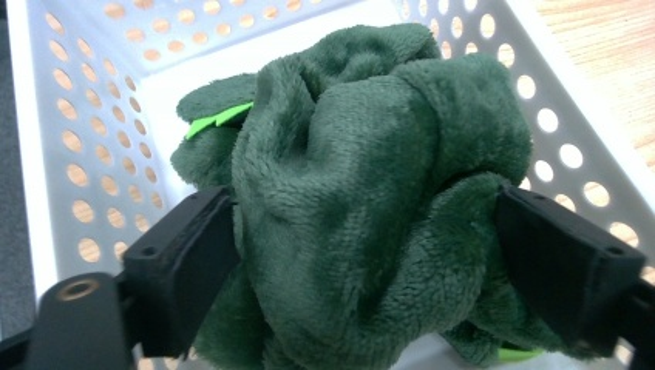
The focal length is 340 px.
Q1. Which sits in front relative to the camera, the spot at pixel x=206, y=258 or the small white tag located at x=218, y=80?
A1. The camera can't see the small white tag from here.

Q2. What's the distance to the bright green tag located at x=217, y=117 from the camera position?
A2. 14.0 centimetres

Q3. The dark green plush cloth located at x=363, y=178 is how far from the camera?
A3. 7.0 centimetres

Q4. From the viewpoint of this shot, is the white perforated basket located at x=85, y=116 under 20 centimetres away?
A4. yep

